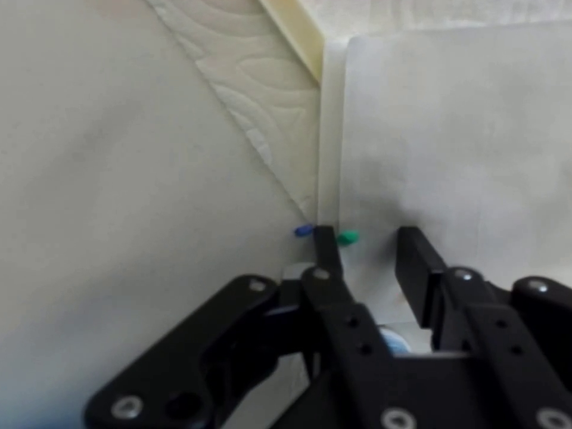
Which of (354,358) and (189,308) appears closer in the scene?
(354,358)

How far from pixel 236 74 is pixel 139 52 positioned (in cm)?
3.0

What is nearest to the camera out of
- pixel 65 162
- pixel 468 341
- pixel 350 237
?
pixel 468 341

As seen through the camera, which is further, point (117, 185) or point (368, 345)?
point (117, 185)

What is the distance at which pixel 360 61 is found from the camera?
139mm

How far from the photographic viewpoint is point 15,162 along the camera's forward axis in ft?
0.488

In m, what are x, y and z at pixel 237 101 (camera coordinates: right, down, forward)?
(-0.016, -0.037, 0.143)

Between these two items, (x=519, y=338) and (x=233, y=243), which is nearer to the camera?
(x=519, y=338)

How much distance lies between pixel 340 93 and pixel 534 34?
63 mm

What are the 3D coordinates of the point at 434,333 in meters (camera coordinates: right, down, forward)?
(0.050, 0.040, 0.147)

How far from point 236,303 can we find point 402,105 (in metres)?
0.086

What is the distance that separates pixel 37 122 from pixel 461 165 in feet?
0.480

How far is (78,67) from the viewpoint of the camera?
0.135 meters

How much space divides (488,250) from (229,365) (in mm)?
119

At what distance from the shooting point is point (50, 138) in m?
0.145

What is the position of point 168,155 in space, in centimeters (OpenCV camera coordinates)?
(-4.1, -2.0, 15.1)

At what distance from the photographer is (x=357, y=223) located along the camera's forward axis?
170mm

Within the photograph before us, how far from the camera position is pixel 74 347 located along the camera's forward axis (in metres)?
0.193

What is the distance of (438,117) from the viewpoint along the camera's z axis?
15.0cm

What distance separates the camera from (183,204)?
0.161m

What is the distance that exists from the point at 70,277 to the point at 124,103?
7.7cm

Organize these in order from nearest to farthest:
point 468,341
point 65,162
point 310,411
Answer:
point 310,411, point 468,341, point 65,162

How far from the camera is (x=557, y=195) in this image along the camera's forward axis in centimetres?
16.9
